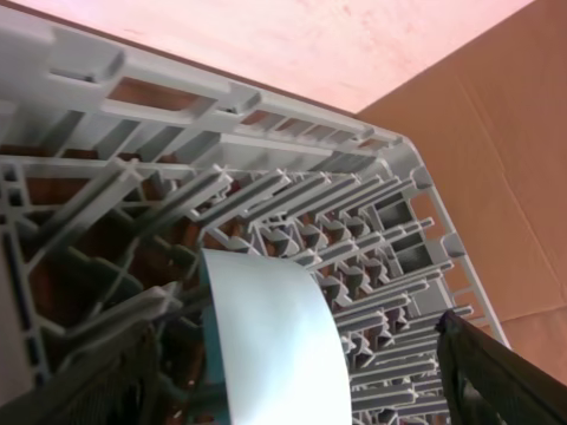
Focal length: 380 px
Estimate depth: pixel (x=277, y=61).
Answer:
0.436 m
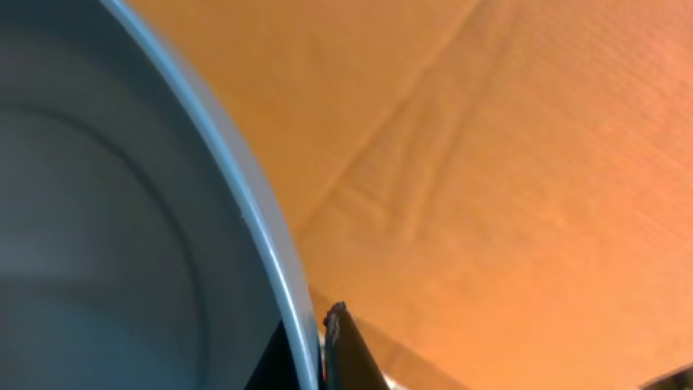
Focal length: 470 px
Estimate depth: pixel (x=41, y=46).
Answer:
0.118 m
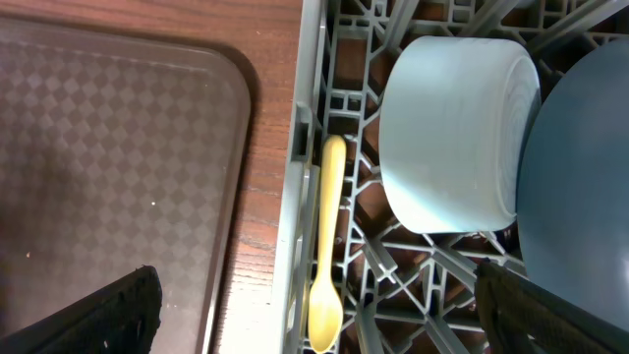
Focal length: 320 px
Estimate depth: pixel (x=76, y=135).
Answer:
0.277 m
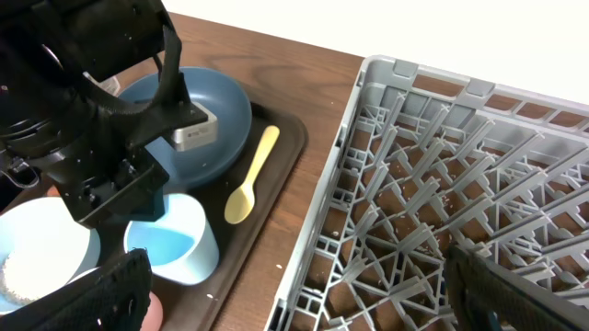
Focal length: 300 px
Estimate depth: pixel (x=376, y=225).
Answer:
0.362 m
